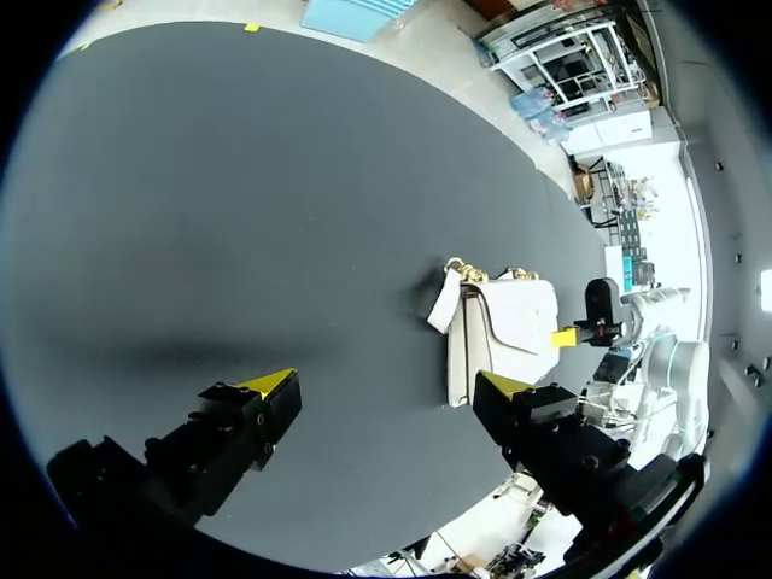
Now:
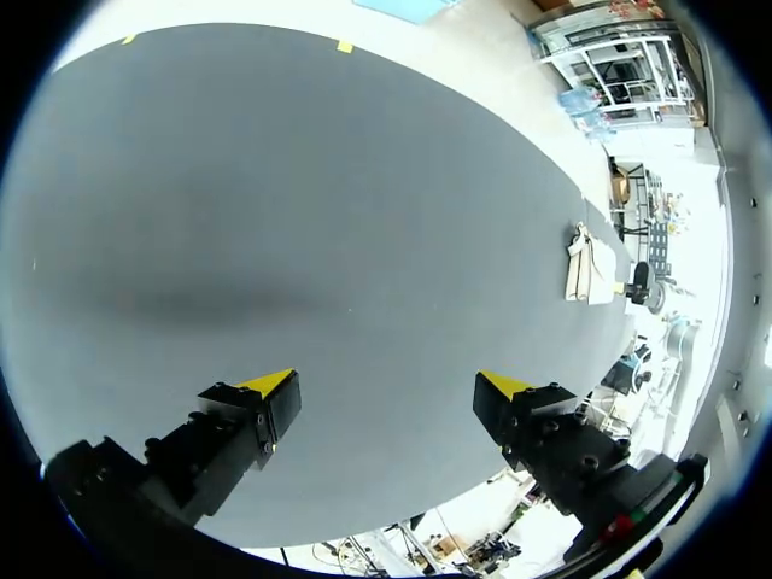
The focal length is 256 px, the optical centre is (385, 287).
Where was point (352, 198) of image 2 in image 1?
[240, 147]
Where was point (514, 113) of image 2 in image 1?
hidden
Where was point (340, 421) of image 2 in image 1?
hidden
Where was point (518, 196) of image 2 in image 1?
[451, 151]
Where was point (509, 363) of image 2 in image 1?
hidden
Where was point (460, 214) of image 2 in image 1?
[373, 161]
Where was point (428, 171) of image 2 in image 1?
[330, 121]
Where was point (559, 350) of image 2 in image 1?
hidden
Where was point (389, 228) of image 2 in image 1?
[280, 174]
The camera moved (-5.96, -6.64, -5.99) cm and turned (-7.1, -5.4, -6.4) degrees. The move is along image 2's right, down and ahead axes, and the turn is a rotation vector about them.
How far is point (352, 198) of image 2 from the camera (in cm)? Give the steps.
In image 1: (240, 147)
Lens distortion: too large to triangulate
Depth ≈ 21.2 cm
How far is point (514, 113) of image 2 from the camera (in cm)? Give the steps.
In image 1: hidden, so can't triangulate
Depth ≈ 147.5 cm
